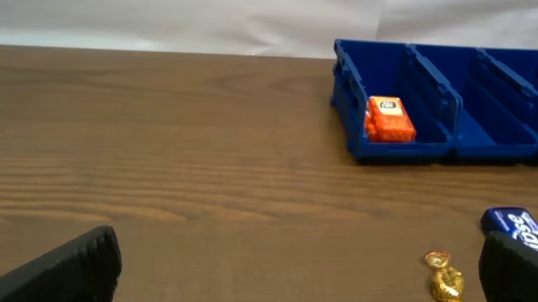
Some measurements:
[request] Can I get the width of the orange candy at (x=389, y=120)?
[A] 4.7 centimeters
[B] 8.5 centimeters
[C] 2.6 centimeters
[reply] A
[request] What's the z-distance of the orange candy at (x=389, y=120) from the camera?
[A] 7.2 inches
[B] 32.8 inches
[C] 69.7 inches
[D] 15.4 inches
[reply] D
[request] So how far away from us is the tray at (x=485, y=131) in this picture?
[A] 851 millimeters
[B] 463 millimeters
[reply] B
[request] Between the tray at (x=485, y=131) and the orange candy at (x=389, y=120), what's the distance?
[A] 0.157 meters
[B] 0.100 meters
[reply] A
